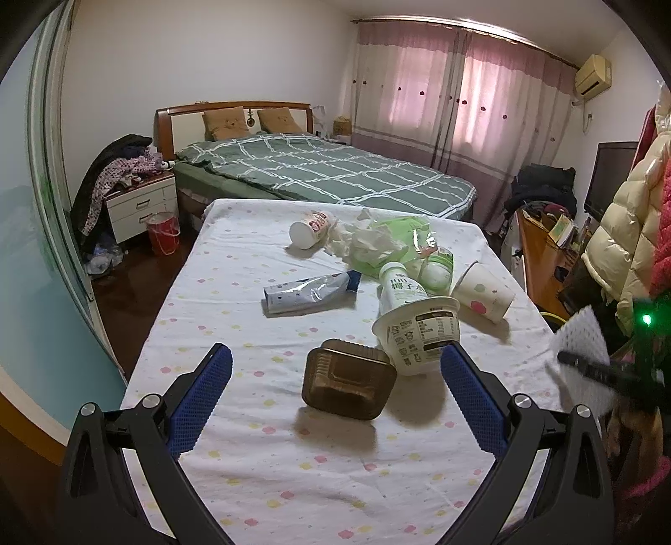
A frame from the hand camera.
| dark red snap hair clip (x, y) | not in this picture |
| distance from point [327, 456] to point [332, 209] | 44 centimetres |
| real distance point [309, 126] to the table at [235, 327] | 321 centimetres |
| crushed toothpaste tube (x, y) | [310, 291] |
